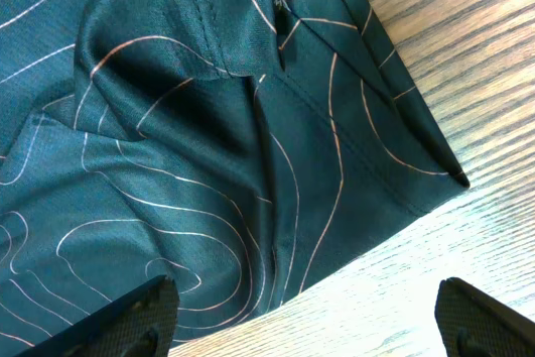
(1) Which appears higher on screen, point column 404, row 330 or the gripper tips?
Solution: The gripper tips
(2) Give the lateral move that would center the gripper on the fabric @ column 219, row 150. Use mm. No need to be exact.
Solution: Left 31 mm
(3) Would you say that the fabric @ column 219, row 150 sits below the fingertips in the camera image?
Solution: No
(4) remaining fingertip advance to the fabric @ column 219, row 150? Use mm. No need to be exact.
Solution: About 36 mm
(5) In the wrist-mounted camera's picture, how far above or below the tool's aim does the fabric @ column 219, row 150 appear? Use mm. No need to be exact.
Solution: Up 31 mm
